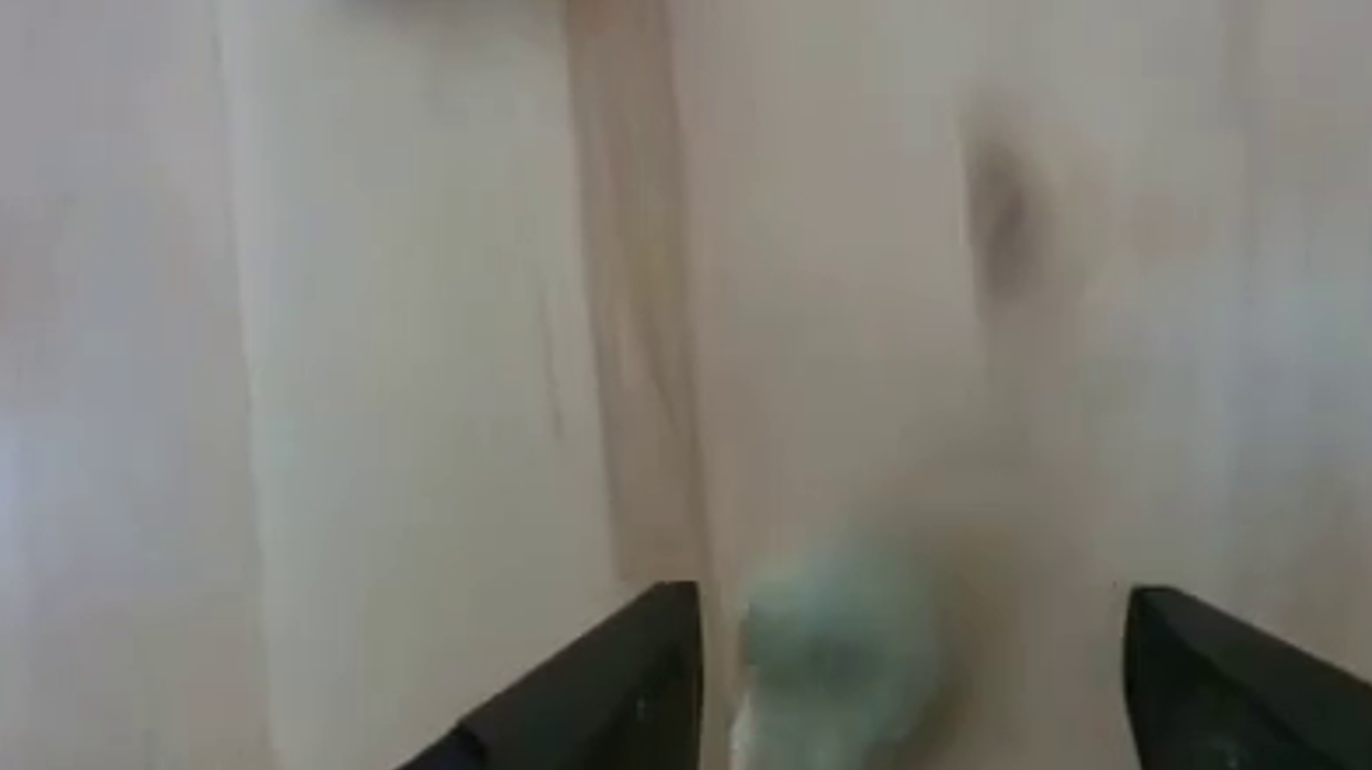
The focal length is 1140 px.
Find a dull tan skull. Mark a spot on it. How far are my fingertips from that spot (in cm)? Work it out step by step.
Where the fingertips would meet: pixel (920, 635), depth ~ 11.0 cm
Dull tan skull: pixel (813, 698), depth ~ 12.5 cm
Forward = object depth - fingertip depth = 12.5 - 11.0 = 1.5 cm
Right of the fingertips ~ -1.0 cm
Down from the fingertips ~ 1.0 cm
Total distance = sqrt(forward**2 + right**2 + down**2) = sqrt(1.5**2 + (-1.0)**2 + 1.0**2) = 2.1 cm
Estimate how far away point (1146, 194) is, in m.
0.12
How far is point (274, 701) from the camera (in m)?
0.13
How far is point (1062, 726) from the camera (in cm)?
12.2
